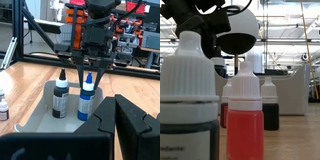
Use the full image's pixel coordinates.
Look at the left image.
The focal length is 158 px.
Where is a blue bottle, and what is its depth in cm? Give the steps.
Pixel: (85, 103)
Opposite edges: (82, 120), (91, 72)
Span in pixels = sqrt((91 - 82)^2 + (120 - 72)^2) = 49 px
Actual span ≈ 11.7 cm
Distance = focal length * actual span / span in pixels = 158 * 11.7 / 49 = 37.7 cm
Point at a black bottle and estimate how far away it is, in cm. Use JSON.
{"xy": [60, 100], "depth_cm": 35.8}
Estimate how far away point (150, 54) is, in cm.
258.8
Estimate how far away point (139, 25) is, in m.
2.207
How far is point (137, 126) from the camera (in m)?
0.064
